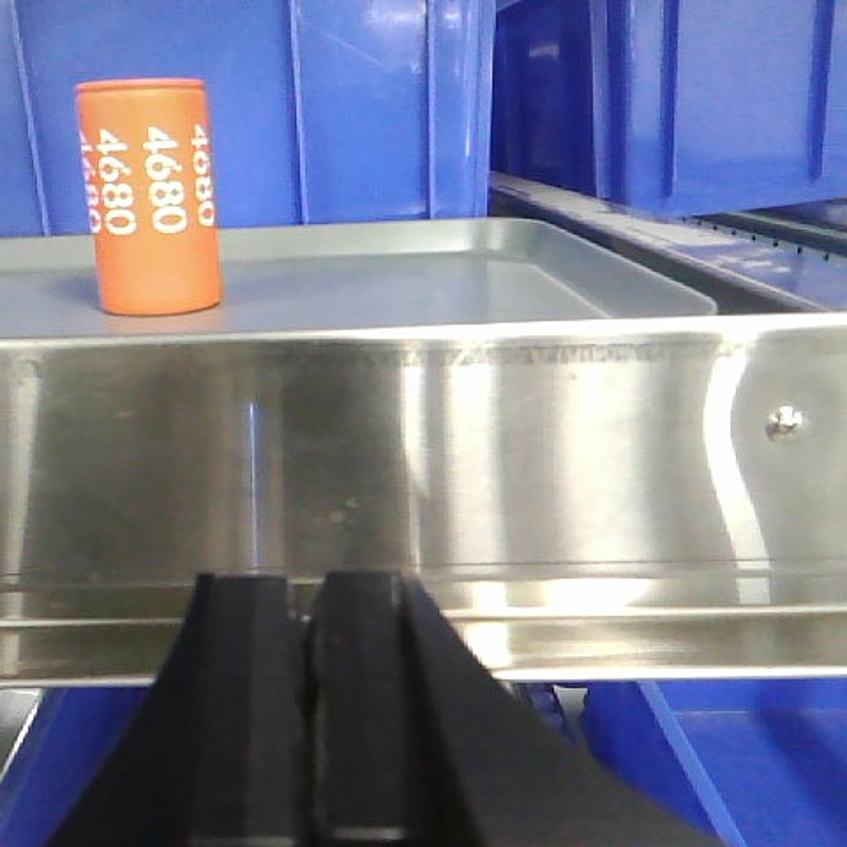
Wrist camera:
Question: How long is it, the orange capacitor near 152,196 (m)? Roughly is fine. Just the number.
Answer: 0.08

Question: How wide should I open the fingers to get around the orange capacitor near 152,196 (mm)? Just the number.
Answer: 46

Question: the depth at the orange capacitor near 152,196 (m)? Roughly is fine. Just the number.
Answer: 0.31

